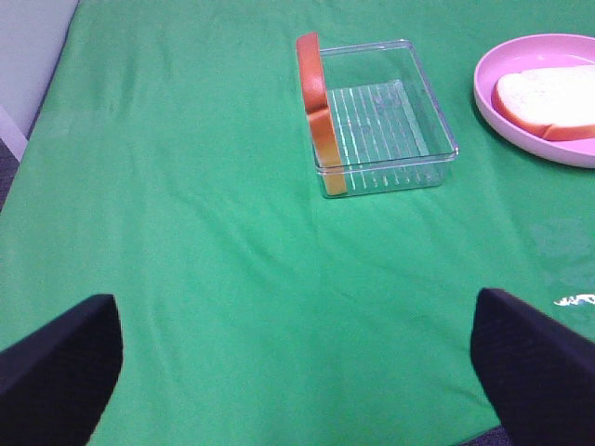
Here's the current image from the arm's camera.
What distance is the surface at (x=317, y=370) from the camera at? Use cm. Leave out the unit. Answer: 35.4
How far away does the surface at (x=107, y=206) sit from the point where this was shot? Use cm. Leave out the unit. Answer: 47.3
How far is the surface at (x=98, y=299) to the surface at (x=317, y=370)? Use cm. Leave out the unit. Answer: 27.2
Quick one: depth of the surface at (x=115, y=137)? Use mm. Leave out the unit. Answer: 539
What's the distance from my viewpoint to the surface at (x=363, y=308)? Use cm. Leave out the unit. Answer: 38.3
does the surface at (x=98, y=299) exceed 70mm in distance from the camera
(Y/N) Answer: Y
